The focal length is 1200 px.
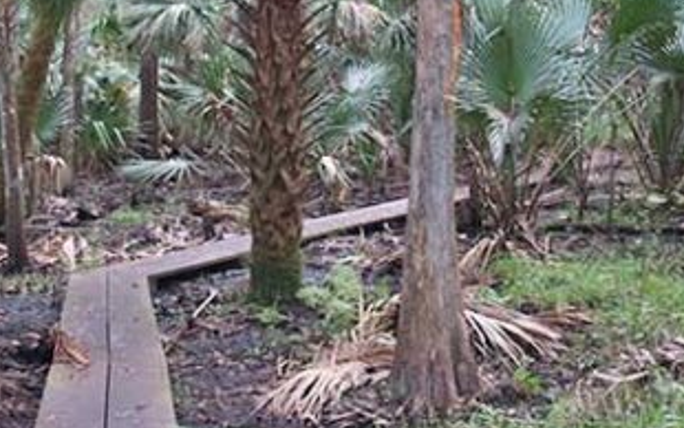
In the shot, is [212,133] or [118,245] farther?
[212,133]

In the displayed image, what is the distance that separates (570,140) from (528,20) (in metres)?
1.25

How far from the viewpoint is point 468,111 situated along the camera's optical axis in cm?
935

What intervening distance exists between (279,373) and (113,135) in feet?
32.6

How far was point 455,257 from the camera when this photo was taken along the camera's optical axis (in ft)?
18.4

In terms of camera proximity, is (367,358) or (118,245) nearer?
(367,358)

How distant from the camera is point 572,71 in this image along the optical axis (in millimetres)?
9272

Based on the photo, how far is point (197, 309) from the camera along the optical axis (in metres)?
8.06

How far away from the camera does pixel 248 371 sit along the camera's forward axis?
666 cm

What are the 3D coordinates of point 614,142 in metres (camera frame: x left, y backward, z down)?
(-2.53, -11.11, -0.67)

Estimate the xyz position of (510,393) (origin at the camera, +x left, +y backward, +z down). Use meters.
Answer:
(-0.81, -5.82, 0.86)

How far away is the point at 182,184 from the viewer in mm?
14955

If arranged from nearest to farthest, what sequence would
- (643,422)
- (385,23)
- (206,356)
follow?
(643,422) < (206,356) < (385,23)

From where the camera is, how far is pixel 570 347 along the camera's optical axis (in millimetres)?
6563

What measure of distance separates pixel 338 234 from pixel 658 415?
20.7 feet

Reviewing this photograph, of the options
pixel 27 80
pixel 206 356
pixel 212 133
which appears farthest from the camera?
pixel 212 133

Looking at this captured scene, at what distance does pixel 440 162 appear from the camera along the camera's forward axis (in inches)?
215

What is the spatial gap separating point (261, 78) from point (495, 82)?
7.70ft

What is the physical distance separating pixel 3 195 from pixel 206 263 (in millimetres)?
2243

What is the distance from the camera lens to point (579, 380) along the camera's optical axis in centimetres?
595

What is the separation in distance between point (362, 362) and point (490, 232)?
403cm

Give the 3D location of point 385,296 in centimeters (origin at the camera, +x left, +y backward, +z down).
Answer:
(-28, -769, 52)

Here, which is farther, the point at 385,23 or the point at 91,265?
the point at 385,23
